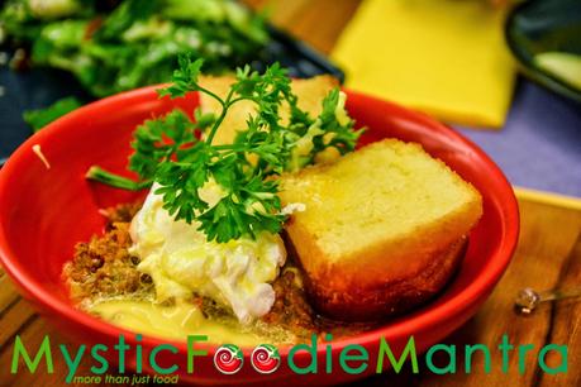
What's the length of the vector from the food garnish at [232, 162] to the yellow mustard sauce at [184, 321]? 2.1 inches.
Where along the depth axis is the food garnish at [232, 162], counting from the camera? 14.2 inches.
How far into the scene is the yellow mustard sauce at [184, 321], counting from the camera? 13.7 inches.
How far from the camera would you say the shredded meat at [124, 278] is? 14.5 inches.
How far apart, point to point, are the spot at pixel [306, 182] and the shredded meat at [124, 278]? 2.7 inches.
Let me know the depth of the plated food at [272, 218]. 14.0 inches.
